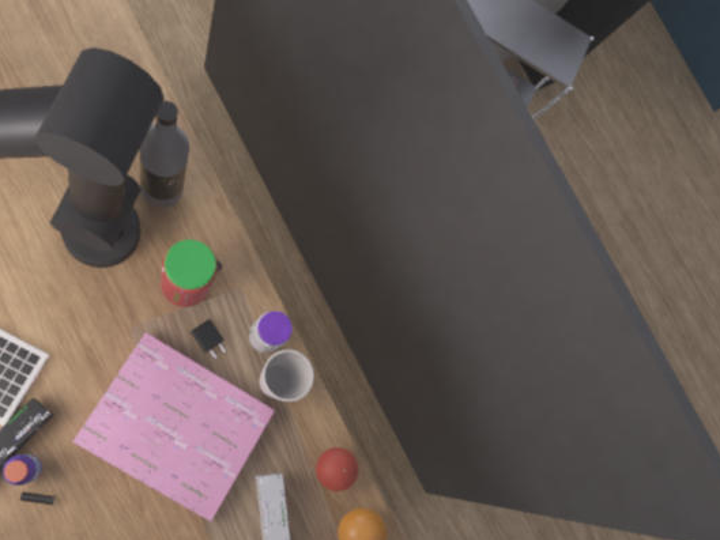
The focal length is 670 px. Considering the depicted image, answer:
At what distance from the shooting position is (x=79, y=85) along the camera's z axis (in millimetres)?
691

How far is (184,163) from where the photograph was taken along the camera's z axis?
1.06 metres

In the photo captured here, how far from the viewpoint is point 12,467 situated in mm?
939

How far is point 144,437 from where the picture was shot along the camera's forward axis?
1.07 meters

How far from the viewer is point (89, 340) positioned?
110.8cm

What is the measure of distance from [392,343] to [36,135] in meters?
1.23

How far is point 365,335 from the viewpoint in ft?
6.36

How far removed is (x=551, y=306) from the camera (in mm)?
1139

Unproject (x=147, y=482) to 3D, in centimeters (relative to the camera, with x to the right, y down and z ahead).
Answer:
(-34.3, 34.3, 105.4)

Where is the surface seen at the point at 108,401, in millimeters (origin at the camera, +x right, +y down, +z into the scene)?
(-411, 215, 1065)

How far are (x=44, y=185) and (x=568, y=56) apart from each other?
4.011ft

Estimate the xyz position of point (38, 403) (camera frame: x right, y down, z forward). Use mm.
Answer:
(-507, 211, 1025)

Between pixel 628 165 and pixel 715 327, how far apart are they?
671 mm

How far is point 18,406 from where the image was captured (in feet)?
3.43

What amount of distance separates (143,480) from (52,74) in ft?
2.42

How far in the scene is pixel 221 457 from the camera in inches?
43.25
